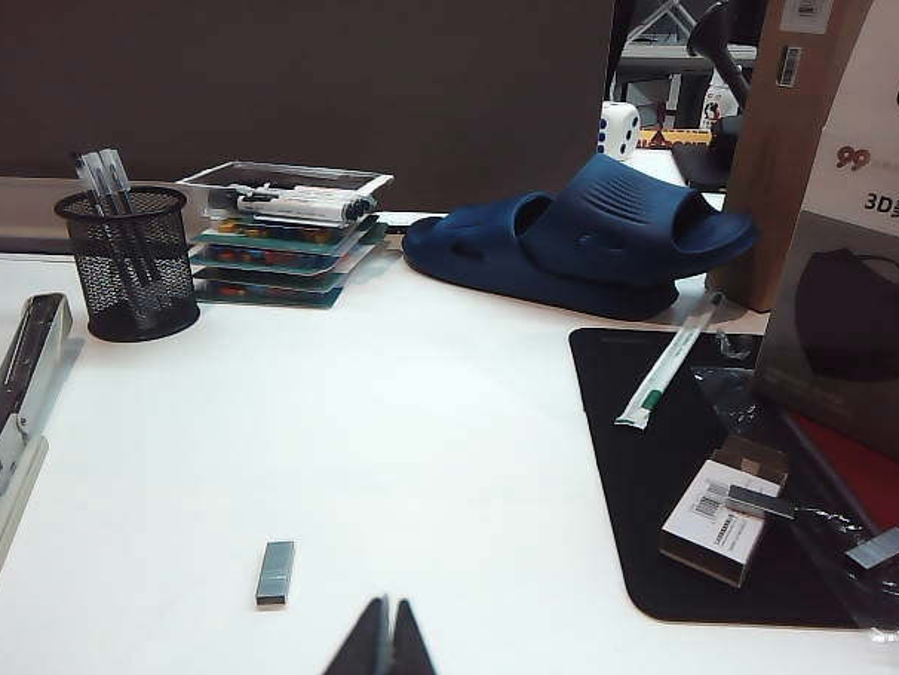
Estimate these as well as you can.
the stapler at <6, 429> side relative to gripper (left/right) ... left
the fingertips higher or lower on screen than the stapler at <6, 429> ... lower
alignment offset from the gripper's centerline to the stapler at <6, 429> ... 0.236 m left, then 0.144 m down
